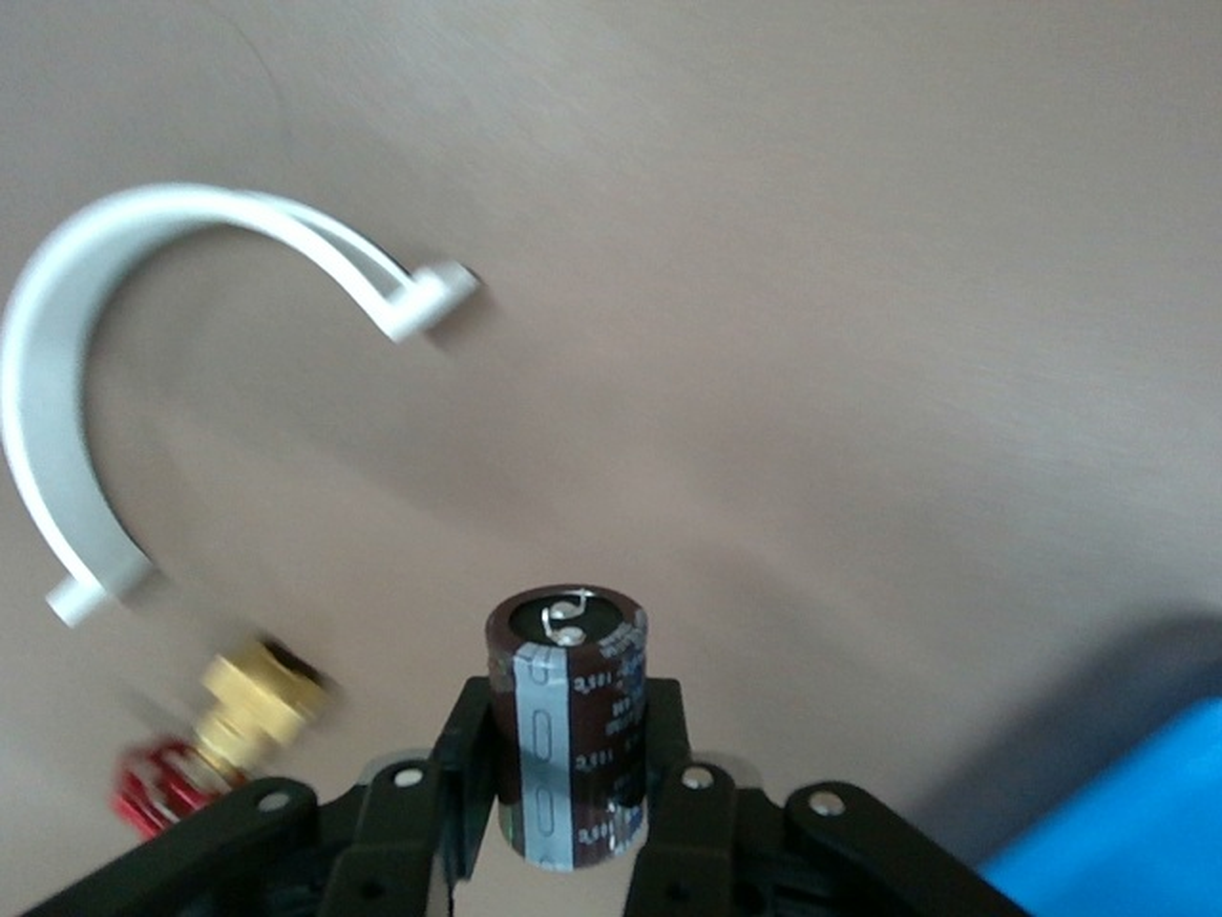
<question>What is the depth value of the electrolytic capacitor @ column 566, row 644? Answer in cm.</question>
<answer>12.8 cm</answer>
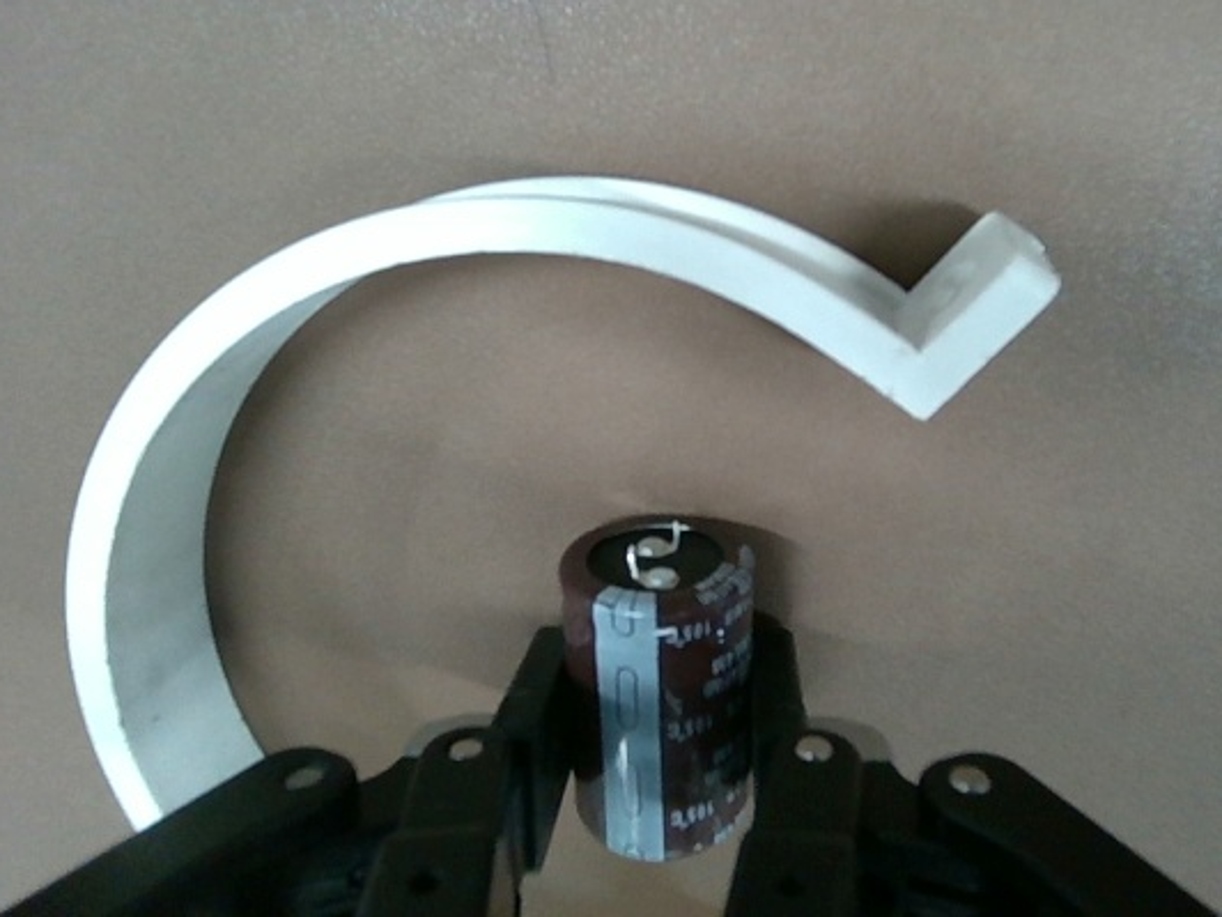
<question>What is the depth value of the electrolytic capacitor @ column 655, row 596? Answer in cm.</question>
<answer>12.9 cm</answer>
